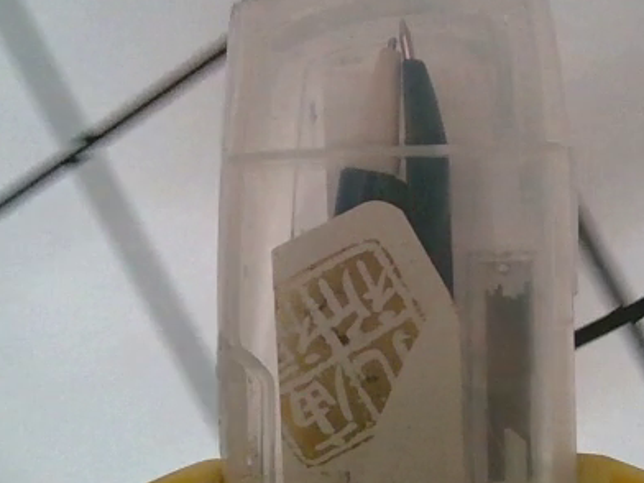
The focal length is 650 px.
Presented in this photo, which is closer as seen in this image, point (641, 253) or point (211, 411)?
point (641, 253)

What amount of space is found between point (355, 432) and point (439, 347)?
0.016 meters

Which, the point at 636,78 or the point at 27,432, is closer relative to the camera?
the point at 636,78

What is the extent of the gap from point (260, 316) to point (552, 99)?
85 millimetres

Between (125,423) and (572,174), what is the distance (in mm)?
131

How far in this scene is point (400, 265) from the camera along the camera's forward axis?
0.088 m

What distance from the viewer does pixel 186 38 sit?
0.165 meters

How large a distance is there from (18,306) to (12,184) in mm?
33

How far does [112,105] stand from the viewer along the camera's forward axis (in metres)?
0.172

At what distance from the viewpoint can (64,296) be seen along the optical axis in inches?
7.15

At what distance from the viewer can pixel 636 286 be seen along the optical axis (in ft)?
0.447

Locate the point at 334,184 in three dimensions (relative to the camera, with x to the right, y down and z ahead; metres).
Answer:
(0.002, -0.008, 0.090)

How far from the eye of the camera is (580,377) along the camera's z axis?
14.1 cm

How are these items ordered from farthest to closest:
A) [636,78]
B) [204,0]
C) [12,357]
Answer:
[12,357], [204,0], [636,78]

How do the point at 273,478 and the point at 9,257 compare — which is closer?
the point at 273,478

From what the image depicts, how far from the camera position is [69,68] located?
0.175m

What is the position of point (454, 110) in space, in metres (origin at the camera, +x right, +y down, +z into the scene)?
(0.020, -0.019, 0.095)

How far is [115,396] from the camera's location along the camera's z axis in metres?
0.179

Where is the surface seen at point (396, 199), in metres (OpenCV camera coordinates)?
(0.011, -0.006, 0.091)

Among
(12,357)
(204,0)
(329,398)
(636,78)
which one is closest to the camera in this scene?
(329,398)

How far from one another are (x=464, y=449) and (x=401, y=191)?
37 millimetres

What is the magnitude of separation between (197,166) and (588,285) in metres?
0.098

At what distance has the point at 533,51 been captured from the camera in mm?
137
